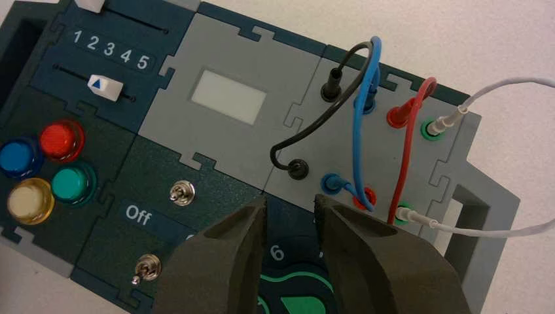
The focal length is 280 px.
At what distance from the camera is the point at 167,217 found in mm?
185

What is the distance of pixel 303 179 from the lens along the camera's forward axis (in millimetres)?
179

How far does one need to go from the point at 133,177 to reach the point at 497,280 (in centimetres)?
30.7

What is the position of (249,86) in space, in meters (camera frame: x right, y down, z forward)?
(-0.018, -0.048, 0.192)

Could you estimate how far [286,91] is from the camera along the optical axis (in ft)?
0.62

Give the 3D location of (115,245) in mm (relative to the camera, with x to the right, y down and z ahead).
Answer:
(-108, 61, 186)

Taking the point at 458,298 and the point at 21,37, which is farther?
the point at 21,37

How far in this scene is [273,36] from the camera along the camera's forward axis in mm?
194

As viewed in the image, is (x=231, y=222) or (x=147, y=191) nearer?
(x=231, y=222)

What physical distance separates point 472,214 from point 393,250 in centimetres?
13.4

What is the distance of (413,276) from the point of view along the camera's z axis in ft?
0.23

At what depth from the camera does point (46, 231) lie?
0.631 feet

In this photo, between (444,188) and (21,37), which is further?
(21,37)

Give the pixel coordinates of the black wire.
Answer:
(306, 133)

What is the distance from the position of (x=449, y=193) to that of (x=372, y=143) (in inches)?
2.17

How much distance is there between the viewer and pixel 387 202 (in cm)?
17.3

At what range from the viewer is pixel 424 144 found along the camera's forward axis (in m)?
0.17

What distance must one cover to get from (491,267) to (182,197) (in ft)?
0.64
